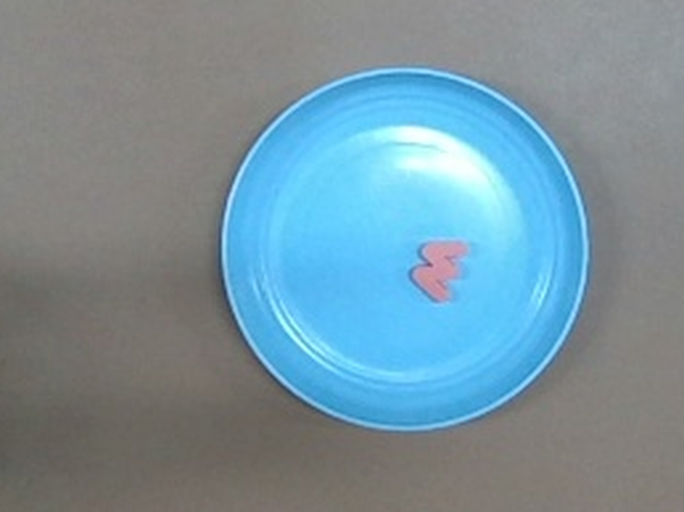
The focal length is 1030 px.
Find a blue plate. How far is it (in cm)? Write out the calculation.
Position in the image: (336, 209)
Endpoints: (220, 249), (587, 249)
Apparent size = 587 - 220 = 367 px
True size ≈ 19.8 cm
Depth = focal length * true size / apparent size = 1030 * 19.8 / 367 = 55.6 cm
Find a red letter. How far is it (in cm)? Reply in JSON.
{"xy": [444, 270], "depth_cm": 56.6}
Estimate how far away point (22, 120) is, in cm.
57.8
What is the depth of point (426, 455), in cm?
58.7
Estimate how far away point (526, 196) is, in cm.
55.6
